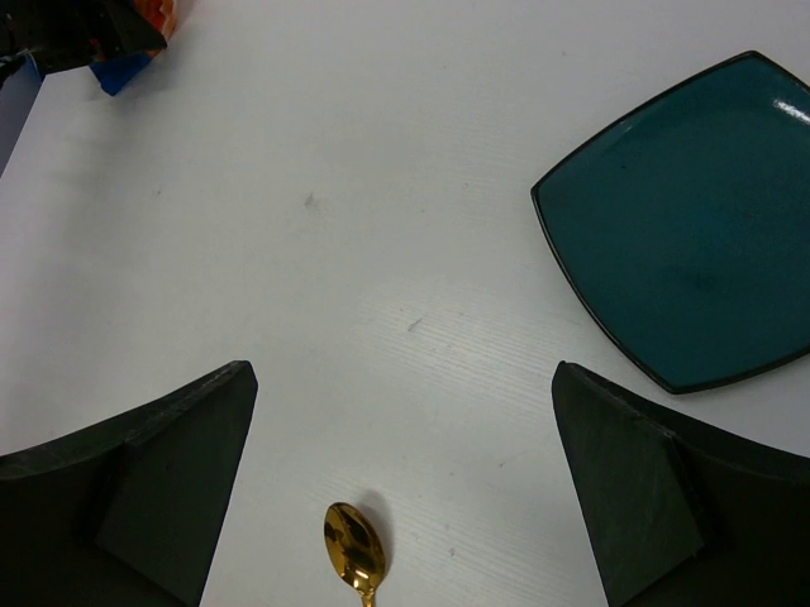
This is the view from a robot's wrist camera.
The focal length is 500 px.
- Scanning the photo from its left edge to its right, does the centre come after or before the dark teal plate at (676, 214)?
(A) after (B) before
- (B)
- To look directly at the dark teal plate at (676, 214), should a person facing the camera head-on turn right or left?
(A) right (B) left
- (B)
